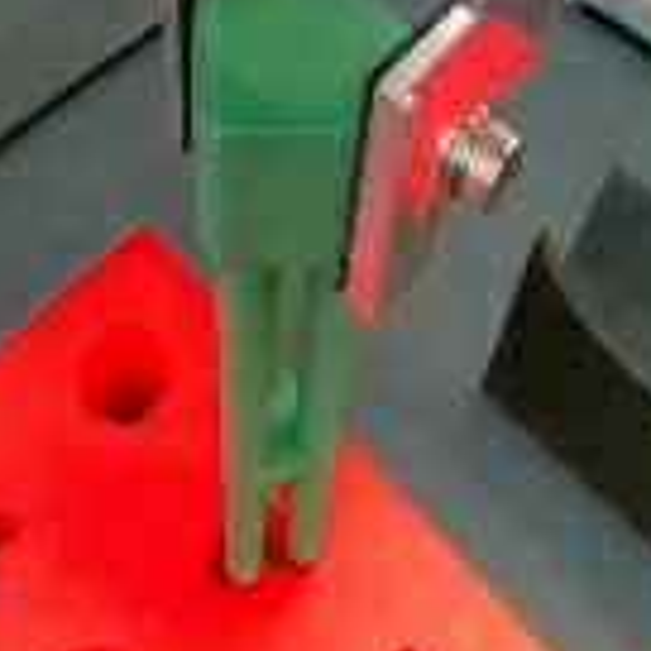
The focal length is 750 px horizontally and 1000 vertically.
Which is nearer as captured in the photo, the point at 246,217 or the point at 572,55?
the point at 246,217

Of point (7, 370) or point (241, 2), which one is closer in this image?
point (241, 2)

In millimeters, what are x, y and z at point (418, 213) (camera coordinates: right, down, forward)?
(15, -13, 122)

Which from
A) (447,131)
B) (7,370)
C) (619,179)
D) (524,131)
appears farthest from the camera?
(524,131)

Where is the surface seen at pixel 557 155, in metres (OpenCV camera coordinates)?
(0.128, -0.071, 0.432)

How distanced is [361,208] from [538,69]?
1.232ft

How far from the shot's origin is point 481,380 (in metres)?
0.352

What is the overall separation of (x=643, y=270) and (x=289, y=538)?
0.225 metres

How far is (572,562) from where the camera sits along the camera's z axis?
0.314 m

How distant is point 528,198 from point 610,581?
0.534 ft

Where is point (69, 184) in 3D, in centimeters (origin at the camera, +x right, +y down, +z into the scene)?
(-13.3, -5.5, 37.9)

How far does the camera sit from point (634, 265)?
0.371 m

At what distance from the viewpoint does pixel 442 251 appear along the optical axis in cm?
38.8

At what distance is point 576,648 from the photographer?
29.6cm

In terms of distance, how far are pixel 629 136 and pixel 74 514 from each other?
0.350m

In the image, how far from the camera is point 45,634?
0.223 meters

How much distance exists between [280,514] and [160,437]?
4.7 centimetres

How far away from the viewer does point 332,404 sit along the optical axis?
18.8 centimetres

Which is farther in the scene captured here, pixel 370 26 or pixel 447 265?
pixel 447 265

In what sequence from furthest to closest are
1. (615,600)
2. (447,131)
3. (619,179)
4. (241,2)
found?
(619,179), (615,600), (241,2), (447,131)

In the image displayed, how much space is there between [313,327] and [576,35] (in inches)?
14.83

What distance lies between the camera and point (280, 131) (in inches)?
4.88

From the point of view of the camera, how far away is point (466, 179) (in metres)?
0.116
